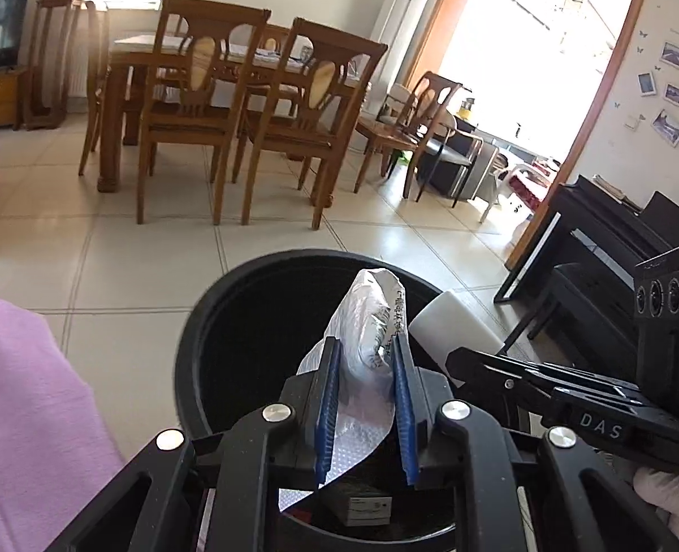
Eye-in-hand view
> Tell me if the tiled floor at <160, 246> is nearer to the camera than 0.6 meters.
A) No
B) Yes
A)
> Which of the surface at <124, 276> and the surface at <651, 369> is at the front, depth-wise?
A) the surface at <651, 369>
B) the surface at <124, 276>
A)
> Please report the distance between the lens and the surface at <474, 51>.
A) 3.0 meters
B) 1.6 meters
A)
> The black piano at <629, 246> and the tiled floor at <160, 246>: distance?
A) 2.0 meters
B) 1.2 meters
A)
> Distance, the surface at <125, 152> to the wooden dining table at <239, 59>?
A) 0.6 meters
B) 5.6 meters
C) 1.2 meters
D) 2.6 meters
C)
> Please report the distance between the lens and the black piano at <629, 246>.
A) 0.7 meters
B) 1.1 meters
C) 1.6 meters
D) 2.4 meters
B)
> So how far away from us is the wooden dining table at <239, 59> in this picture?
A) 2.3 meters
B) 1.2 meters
B)
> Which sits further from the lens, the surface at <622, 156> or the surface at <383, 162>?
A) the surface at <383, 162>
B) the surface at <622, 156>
A)
